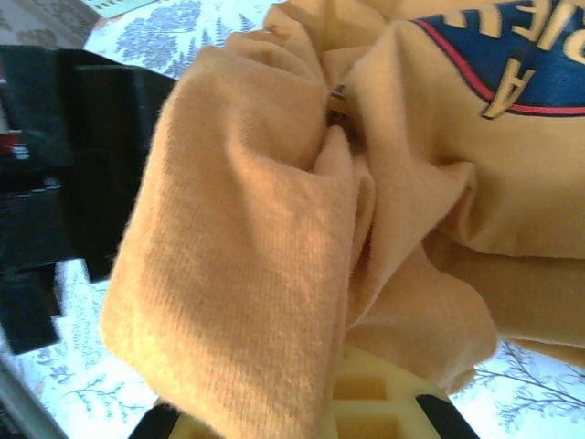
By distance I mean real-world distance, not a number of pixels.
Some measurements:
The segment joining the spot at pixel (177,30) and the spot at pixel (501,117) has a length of 407 millimeters.
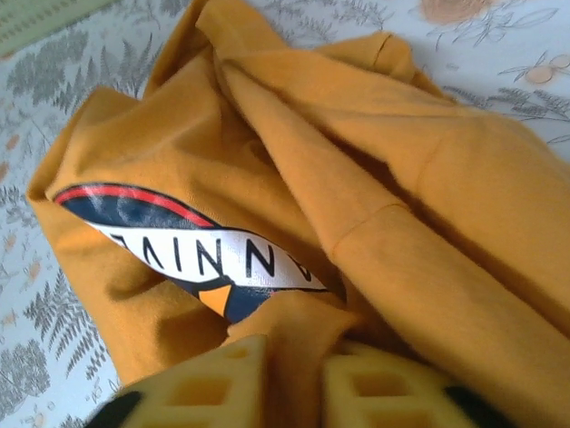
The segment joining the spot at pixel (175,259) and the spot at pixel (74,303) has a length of 207 millimeters.
